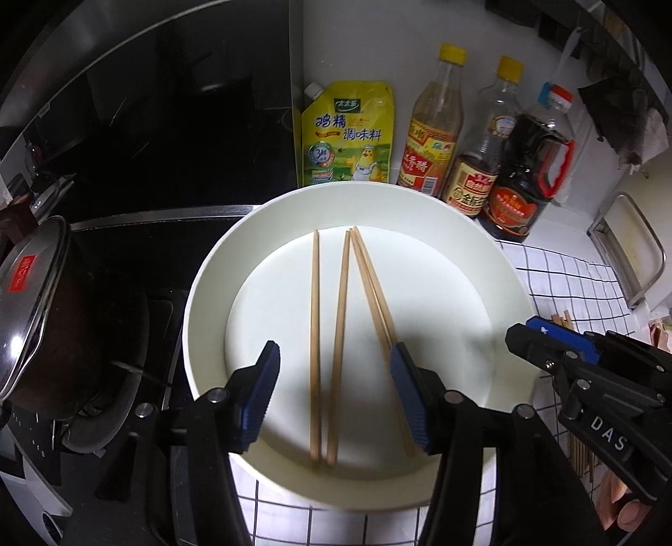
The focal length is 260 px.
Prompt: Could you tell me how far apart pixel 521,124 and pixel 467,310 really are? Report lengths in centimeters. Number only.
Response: 25.6

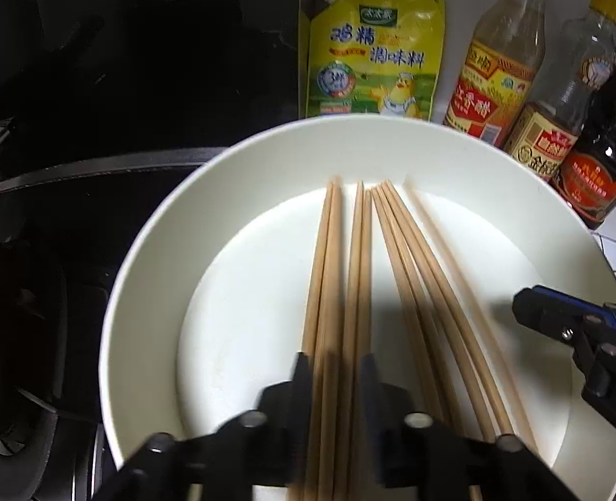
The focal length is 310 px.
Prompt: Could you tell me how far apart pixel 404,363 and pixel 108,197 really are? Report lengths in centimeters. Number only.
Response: 31.6

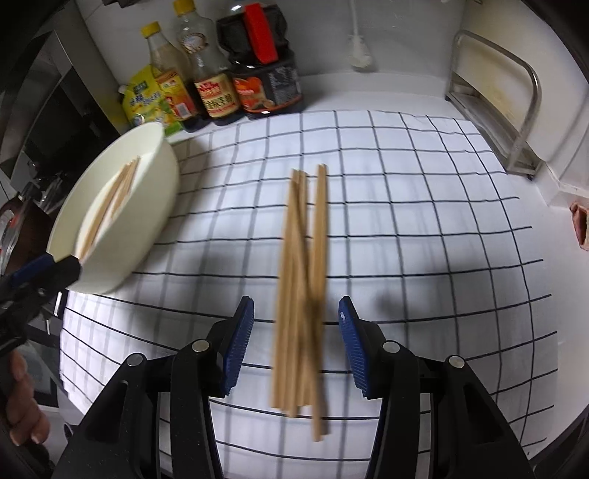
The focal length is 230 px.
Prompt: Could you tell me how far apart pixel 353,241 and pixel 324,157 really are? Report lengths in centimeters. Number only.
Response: 11.6

